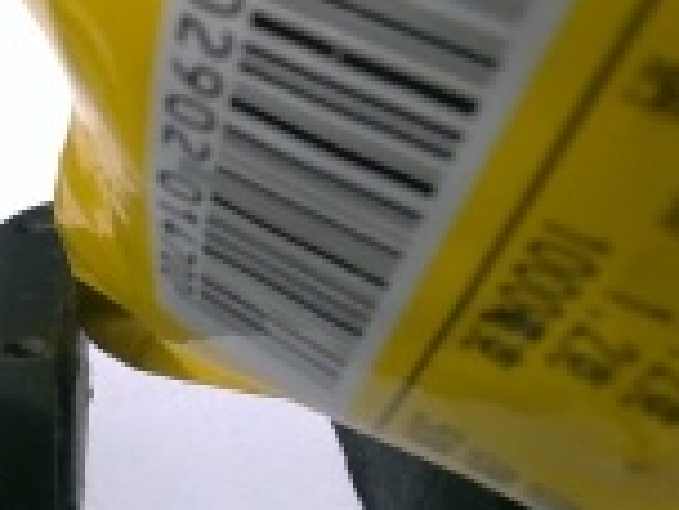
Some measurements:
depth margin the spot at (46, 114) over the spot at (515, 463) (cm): 23.5
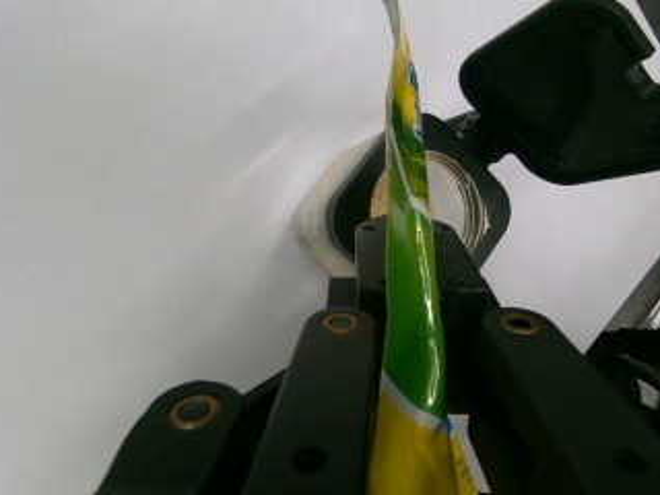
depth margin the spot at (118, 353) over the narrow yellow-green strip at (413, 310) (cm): 15.4
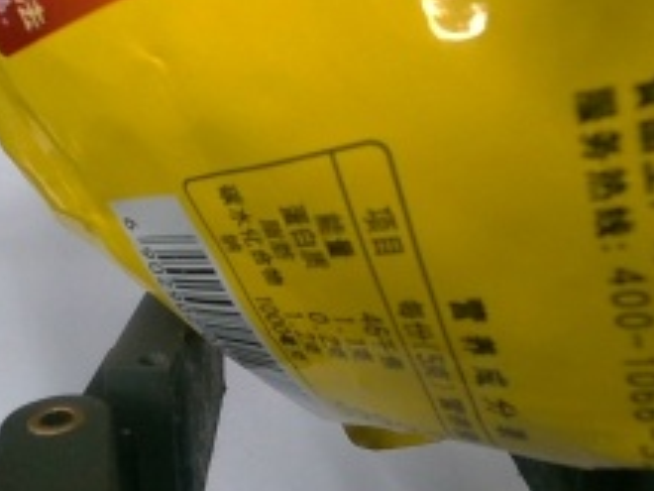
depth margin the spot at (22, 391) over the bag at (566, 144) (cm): 13.2
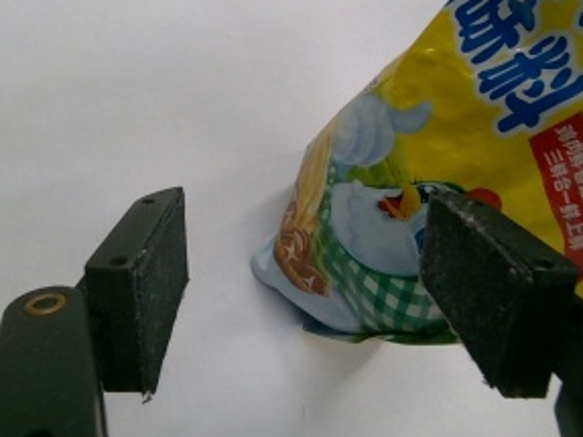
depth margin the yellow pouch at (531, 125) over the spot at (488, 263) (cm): 3.4
